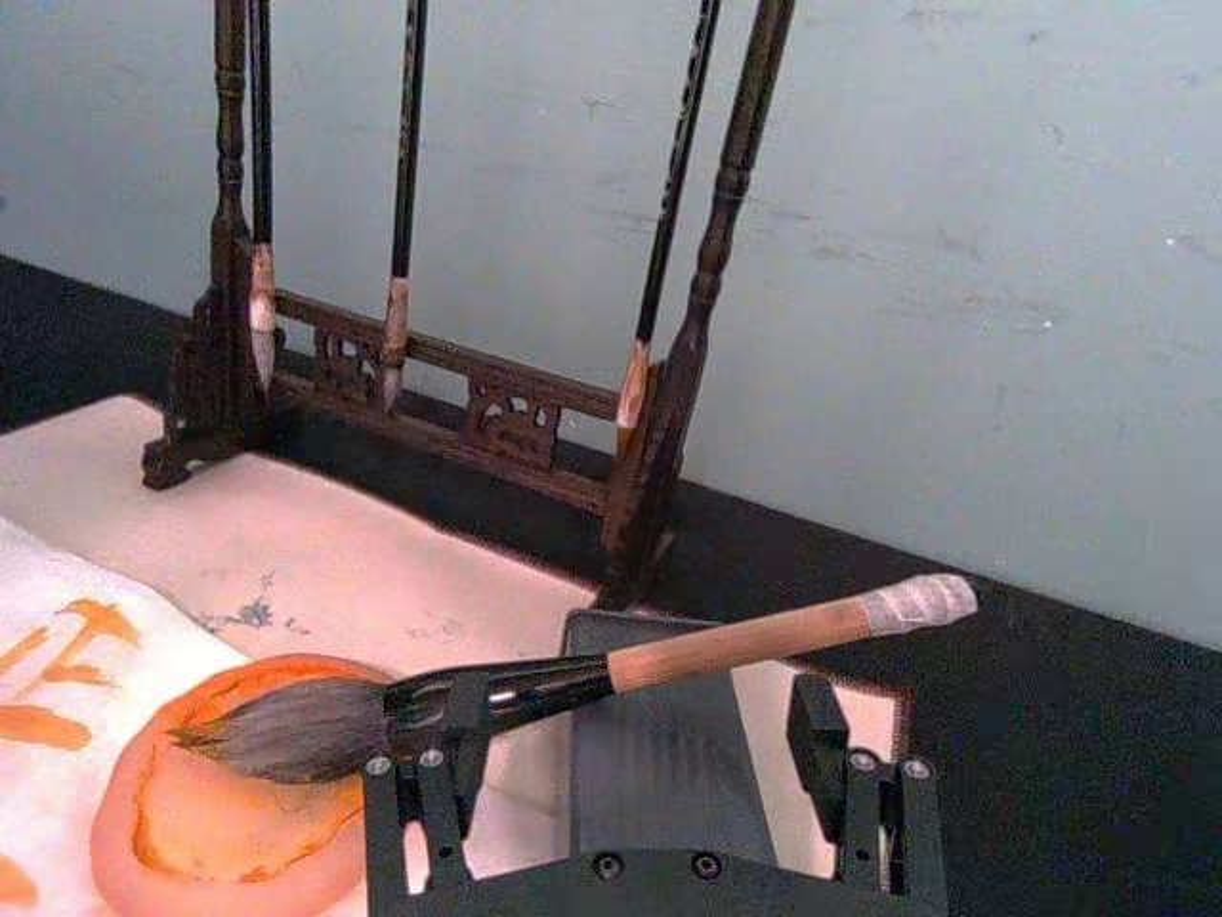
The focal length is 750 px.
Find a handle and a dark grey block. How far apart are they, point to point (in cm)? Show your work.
Handle: at (936, 600), depth ≈ 22.6 cm
Dark grey block: at (659, 755), depth ≈ 23.1 cm
Offset across the image ≈ 9.7 cm
Depth offset = 23.1 - 22.6 = 0.5 cm
Total distance = √(offset across the image² + depth offset²) = √(9.7² + 0.5²) = 9.7 cm
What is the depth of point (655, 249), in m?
0.292
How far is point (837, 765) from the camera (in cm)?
14.1
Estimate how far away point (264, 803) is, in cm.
23.5
